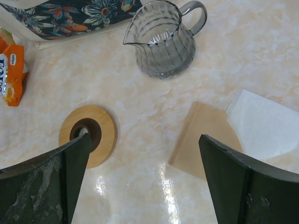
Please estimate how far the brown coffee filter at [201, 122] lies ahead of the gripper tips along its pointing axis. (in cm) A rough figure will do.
roughly 10 cm
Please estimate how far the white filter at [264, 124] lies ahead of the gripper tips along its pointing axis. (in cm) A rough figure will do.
roughly 8 cm
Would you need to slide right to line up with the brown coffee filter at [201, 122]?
yes
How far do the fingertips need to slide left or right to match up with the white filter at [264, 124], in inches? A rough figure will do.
right by 7 in
